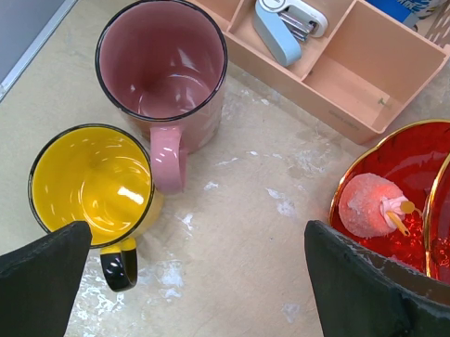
Operator: A card covers exactly one half of the image, left or right. Which half must it be if the pink sweet is hidden?
Robot: right
Operator: To put the pink sweet at the image centre by turning the camera, should the camera turn left or right?
Robot: right
Operator: Which way would a fan aimed from the yellow mug @ (91, 174) at the pink mug @ (160, 49) push the air, left or right as seen by the camera?
Robot: right
Operator: If a cursor that belongs on the yellow mug @ (91, 174) sat on the pink mug @ (160, 49) instead, which way would it be off, left or right?
Robot: right
